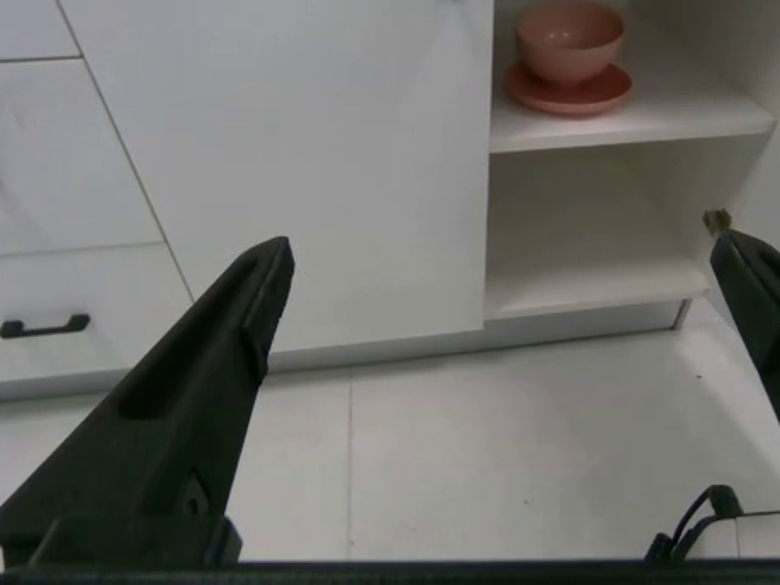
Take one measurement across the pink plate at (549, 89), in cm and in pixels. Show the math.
Physical span: about 15.9 cm
Opposite edges: (506, 89), (629, 91)
Apparent span = sqrt((629 - 506)^2 + (91 - 89)^2) = 123 px
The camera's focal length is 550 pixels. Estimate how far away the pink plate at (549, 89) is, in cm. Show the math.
Distance from the camera = focal length * physical span / apparent span = 550 * 15.9 / 123 = 71.1 cm
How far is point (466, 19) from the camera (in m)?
0.553
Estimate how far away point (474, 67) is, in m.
0.585
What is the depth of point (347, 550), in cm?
70.5
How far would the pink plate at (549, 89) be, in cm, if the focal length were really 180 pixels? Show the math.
Distance from the camera = focal length * physical span / apparent span = 180 * 15.9 / 123 = 23.3 cm
